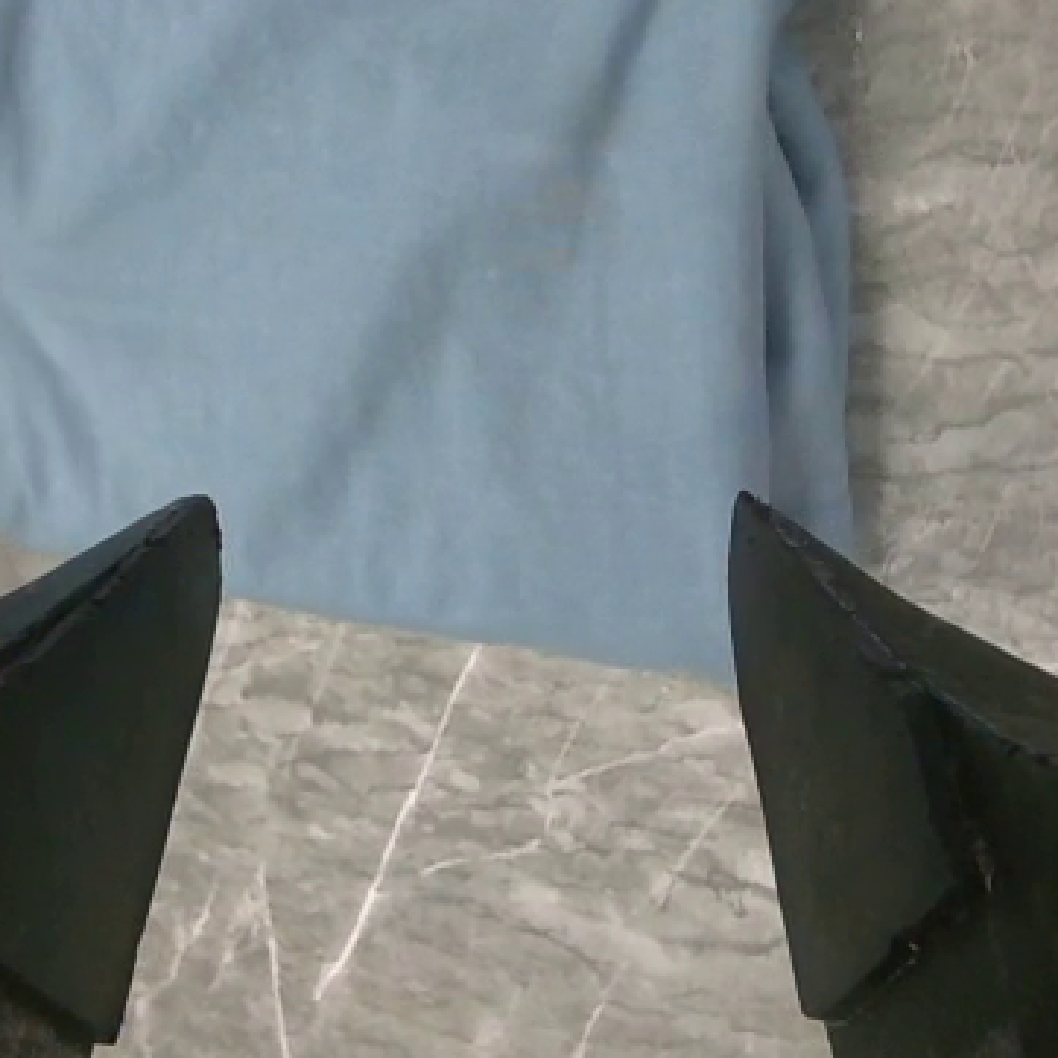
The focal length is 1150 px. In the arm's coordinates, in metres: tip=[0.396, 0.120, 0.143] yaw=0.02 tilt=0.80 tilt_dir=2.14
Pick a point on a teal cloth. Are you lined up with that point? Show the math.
Teal cloth: pixel (340, 59)
Spot straight below the gripper: (718, 380)
Error right in the picture ≈ -0.095 m
Error up in the picture ≈ 0.066 m
Picture right, in the arm's axes = (cos(yaw), sin(yaw)) = (cos(0.02), sin(0.02)) = (1.000, 0.020)
Picture up, in the arm's axes = (-sin(yaw), cos(yaw)) = (-0.020, 1.000)
Move = error right * picture right + error up * picture up = -0.095 * (1.000, 0.020) + 0.066 * (-0.020, 1.000) = (-0.096, 0.064) m
Goal = tip + move = (0.396, 0.120) + (-0.096, 0.064) = (0.300, 0.184) m
Length of the move = sqrt((-0.096)^2 + 0.064^2) = 0.115 m
Lined up (within 0.02 m)? 0.115 >= 0.02, so no
